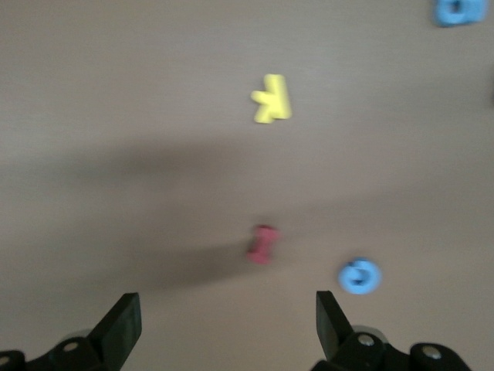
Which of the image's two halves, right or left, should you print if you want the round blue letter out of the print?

left

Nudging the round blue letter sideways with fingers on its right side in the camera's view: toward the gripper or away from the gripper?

toward the gripper

